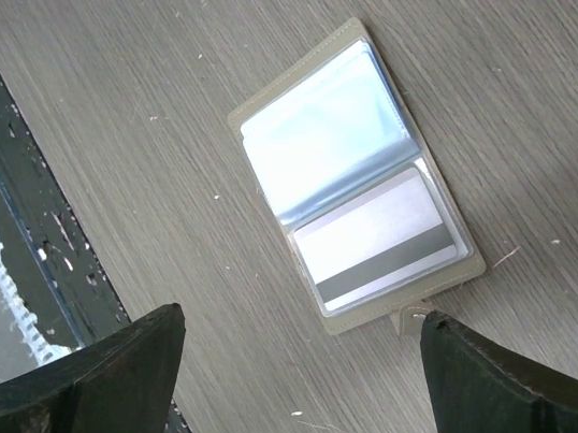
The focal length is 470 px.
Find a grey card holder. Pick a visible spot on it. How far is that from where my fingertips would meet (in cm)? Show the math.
Where the fingertips would meet: at (299, 320), depth ≈ 14.9 cm
Grey card holder: at (357, 196), depth ≈ 26.8 cm
Forward = object depth − fingertip depth = 26.8 − 14.9 = 11.9 cm
Right of the fingertips ≈ 3.1 cm
Down from the fingertips ≈ -5.7 cm
Distance = √(forward² + right² + down²) = √(11.9² + 3.1² + (-5.7)²) = 13.6 cm
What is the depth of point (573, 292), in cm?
23.7
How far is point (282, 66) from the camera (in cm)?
28.8
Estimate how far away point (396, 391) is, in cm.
28.5
